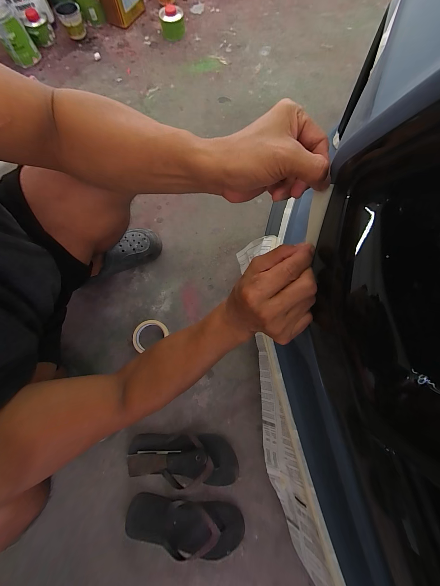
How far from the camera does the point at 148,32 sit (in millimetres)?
979

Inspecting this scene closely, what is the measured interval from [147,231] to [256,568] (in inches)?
34.03

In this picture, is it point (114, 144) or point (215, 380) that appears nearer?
point (114, 144)

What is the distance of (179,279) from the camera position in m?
0.704

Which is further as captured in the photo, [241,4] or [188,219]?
[241,4]

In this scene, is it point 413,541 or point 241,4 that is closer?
point 413,541

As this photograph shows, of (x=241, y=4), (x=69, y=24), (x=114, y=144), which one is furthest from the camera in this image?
(x=241, y=4)

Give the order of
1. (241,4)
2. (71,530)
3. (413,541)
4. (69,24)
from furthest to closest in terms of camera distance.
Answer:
(241,4) → (69,24) → (71,530) → (413,541)

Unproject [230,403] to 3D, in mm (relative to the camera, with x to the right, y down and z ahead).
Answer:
(29, 299, 616)

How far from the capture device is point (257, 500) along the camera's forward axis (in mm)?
550

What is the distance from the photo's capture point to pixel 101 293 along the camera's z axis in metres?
0.694

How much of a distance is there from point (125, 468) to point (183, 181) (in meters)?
0.698

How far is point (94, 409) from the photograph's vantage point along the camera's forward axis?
277 mm

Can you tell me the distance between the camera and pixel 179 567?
0.602 metres

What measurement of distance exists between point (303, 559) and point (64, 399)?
0.606 metres

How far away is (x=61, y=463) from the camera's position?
0.841ft

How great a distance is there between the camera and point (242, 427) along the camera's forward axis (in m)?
0.598

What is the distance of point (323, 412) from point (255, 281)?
0.314 meters

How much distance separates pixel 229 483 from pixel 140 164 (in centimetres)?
69.4

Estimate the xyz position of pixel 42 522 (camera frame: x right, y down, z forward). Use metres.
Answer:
(-0.441, 0.570, 0.564)

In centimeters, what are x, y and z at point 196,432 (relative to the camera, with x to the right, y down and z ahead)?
(-5.9, 35.6, 57.9)

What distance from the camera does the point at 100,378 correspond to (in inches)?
12.06

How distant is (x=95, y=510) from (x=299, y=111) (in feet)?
2.869
